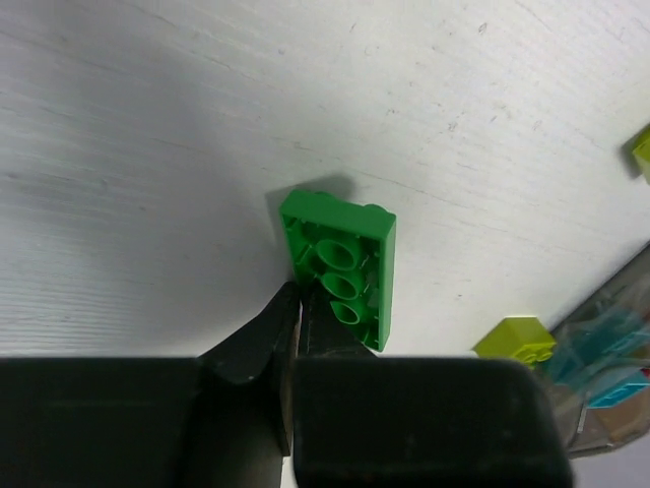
Q1. Where along the depth axis is the dark green brick at [337, 266], counting from the camera?
A1. Around 119 mm.

Q2. What is the depth value of point [607, 276]?
A2. Around 238 mm.

Q3. I want the one farther from the camera, point [137, 127] or point [122, 327].
A3. Point [122, 327].

